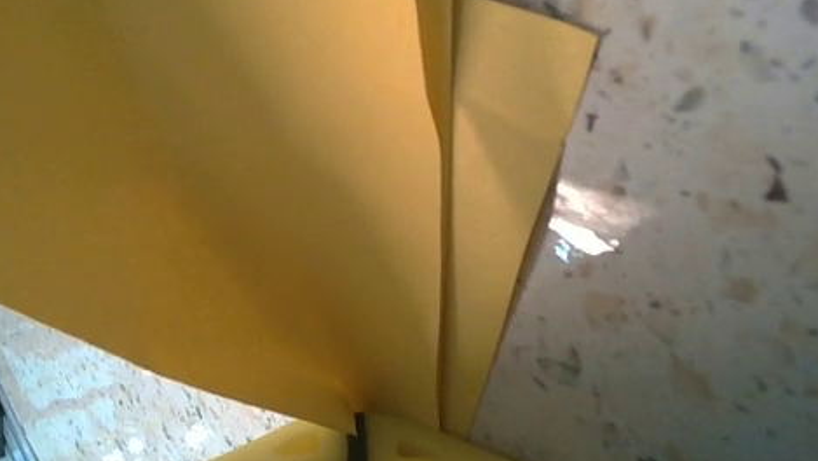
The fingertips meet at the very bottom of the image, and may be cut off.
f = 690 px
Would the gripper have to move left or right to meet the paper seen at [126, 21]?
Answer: Left.
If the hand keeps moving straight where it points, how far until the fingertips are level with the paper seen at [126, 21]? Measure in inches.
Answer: Estimated 0.7 in.
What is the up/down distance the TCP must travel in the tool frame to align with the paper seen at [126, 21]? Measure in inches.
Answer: You need 2.1 in up.
